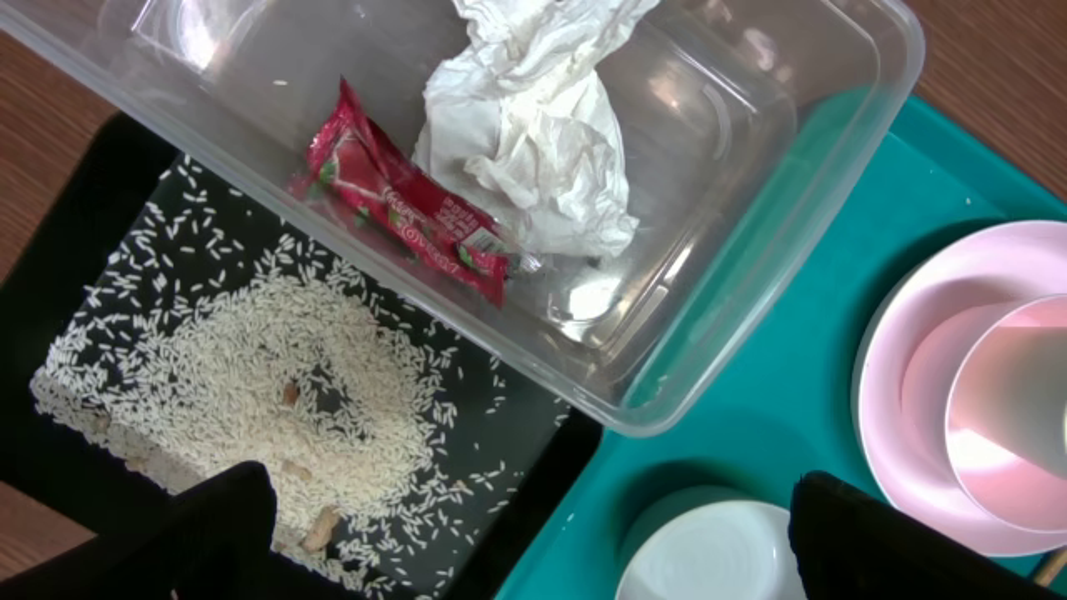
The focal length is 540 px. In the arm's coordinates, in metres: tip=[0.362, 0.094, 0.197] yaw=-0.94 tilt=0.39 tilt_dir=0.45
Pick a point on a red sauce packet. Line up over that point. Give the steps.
Red sauce packet: pixel (360, 167)
Where the gripper would land: (512, 373)
Error right in the image ≈ -0.070 m
Error up in the image ≈ 0.085 m
Image right, in the arm's axes = (cos(yaw), sin(yaw)) = (cos(-0.94), sin(-0.94)) = (0.590, -0.808)
Image up, in the arm's axes = (-sin(yaw), cos(yaw)) = (0.808, 0.590)
Move = error right × image right + error up × image up = -0.070 × (0.590, -0.808) + 0.085 × (0.808, 0.590) = (0.027, 0.107) m
Goal = tip + move = (0.362, 0.094) + (0.027, 0.107) = (0.389, 0.201) m
Distance to move = √(0.027² + 0.107²) = 0.110 m
Already lined up (within 0.02 m)? 0.110 ≥ 0.02, so no
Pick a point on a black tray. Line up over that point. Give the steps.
Black tray: pixel (64, 472)
Where the gripper would land: (512, 373)
Error right in the image ≈ -0.235 m
Error up in the image ≈ -0.073 m
Image right, in the arm's axes = (cos(yaw), sin(yaw)) = (cos(-0.94), sin(-0.94)) = (0.590, -0.808)
Image up, in the arm's axes = (-sin(yaw), cos(yaw)) = (0.808, 0.590)
Move = error right × image right + error up × image up = -0.235 × (0.590, -0.808) + (-0.073) × (0.808, 0.590) = (-0.198, 0.147) m
Goal = tip + move = (0.362, 0.094) + (-0.198, 0.147) = (0.164, 0.241) m
Distance to move = √((-0.198)² + 0.147²) = 0.247 m
Already lined up (within 0.02 m)? 0.247 ≥ 0.02, so no
